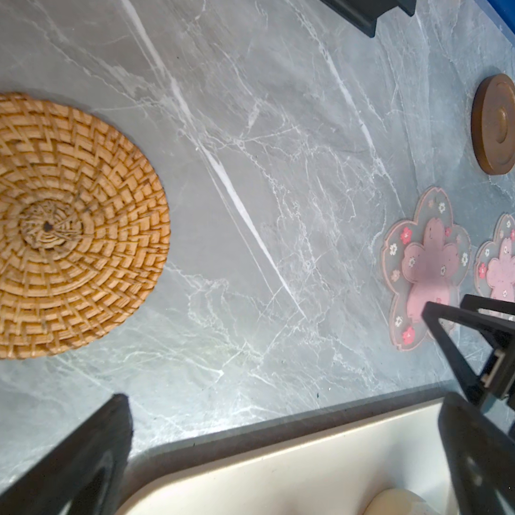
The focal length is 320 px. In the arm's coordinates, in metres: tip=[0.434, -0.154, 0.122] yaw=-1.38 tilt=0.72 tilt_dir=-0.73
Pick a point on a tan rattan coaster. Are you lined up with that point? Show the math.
Tan rattan coaster: pixel (13, 211)
Where the gripper would land if lowered straight down: (175, 318)
Offset right in the image ≈ -0.068 m
Offset up in the image ≈ 0.057 m
Image right, in the arm's axes = (cos(yaw), sin(yaw)) = (cos(-1.38), sin(-1.38)) = (0.190, -0.982)
Image up, in the arm's axes = (-sin(yaw), cos(yaw)) = (0.982, 0.190)
Move = offset right × image right + offset up × image up = -0.068 × (0.190, -0.982) + 0.057 × (0.982, 0.190) = (0.043, 0.078) m
Goal = tip + move = (0.434, -0.154) + (0.043, 0.078) = (0.477, -0.076) m
Length of the move = √(0.043² + 0.078²) = 0.089 m
Lined up (within 0.02 m)? 0.089 ≥ 0.02, so no
